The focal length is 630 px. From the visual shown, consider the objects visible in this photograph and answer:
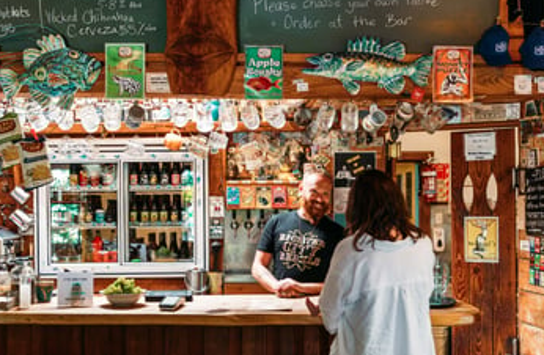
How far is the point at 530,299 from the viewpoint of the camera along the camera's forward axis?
424cm

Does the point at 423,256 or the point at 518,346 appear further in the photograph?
the point at 518,346

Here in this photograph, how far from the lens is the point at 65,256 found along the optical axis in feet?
19.4

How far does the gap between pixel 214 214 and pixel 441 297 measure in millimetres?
2959

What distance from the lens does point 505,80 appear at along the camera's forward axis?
147 inches

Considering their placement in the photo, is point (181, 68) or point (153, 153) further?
point (153, 153)

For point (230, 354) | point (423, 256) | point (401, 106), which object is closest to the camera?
point (423, 256)

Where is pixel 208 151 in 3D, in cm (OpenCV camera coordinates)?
(-59, -23, 576)

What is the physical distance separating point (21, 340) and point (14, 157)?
42.6 inches

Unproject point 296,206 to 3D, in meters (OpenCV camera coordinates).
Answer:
(0.22, 0.28, 5.90)

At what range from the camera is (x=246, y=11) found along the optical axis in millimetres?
3600

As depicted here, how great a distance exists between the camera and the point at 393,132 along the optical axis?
15.8 ft

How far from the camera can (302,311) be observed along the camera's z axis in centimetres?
312

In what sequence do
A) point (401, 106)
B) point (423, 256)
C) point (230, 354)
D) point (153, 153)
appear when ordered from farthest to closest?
1. point (153, 153)
2. point (401, 106)
3. point (230, 354)
4. point (423, 256)

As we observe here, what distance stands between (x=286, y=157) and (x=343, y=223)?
32.3 inches

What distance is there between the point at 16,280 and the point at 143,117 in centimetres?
143

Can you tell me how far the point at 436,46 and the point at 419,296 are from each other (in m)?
1.74

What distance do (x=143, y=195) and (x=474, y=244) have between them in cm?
306

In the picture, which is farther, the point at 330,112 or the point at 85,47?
the point at 330,112

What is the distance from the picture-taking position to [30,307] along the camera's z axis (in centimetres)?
316

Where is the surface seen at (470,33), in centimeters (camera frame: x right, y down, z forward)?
(110, -80, 374)

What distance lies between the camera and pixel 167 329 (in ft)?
10.3

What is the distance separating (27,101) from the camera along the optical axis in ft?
12.7
